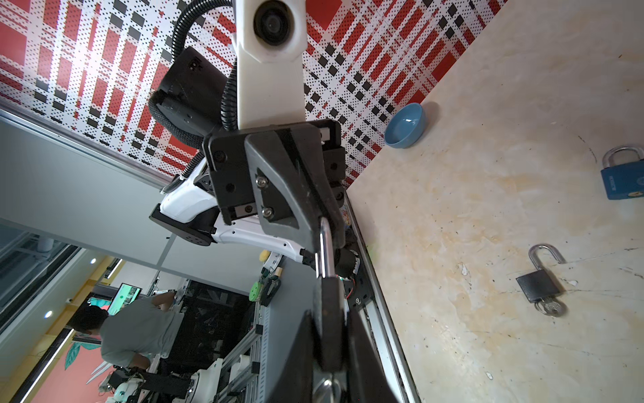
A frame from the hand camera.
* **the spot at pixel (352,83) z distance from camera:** 0.638 m
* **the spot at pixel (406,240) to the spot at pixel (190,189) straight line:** 0.400 m
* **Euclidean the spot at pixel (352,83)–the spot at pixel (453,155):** 0.337 m
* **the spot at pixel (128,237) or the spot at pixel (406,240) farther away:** The spot at pixel (128,237)
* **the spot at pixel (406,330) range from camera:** 0.391 m
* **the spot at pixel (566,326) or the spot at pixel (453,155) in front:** The spot at pixel (566,326)
